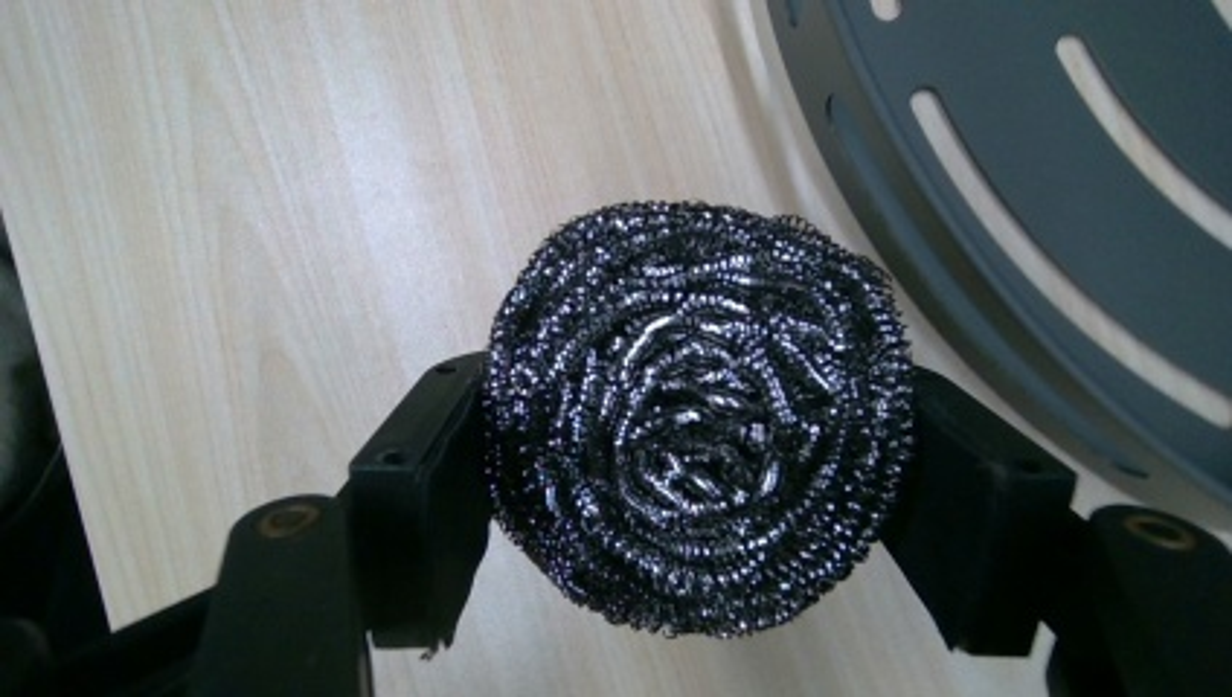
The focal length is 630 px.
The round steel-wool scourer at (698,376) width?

4.5 cm

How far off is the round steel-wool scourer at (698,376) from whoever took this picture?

6.3 cm

